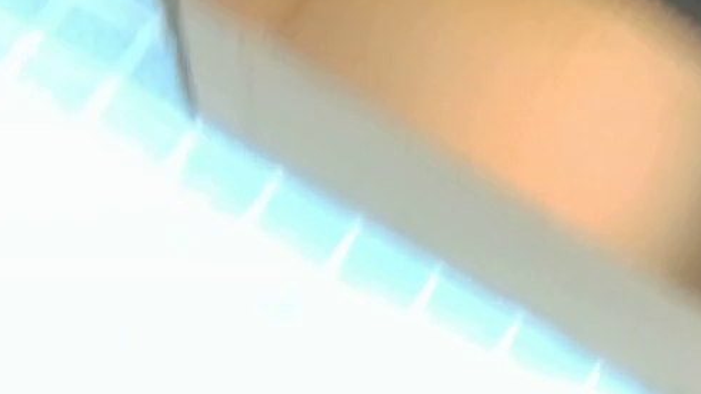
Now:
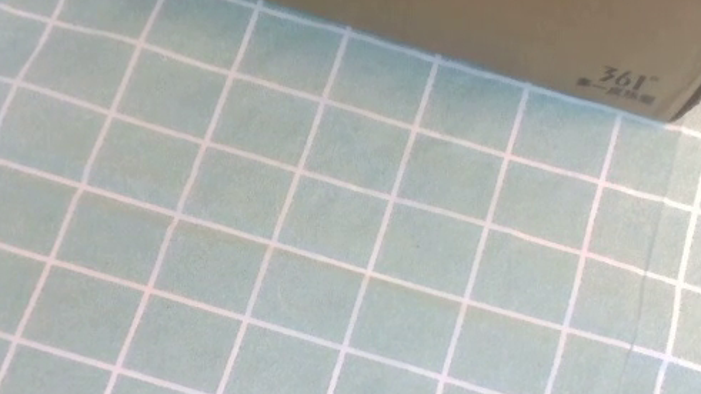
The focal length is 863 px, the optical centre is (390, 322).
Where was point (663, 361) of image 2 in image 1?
out of view
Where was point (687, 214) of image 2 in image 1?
out of view
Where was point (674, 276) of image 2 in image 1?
out of view
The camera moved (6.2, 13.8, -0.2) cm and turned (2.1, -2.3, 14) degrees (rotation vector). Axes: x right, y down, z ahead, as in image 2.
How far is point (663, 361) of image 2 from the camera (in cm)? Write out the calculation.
In image 1: out of view, so can't triangulate
Estimated depth ≈ 41.0 cm
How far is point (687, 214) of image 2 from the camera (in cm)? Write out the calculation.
In image 1: out of view, so can't triangulate
Estimated depth ≈ 43.2 cm
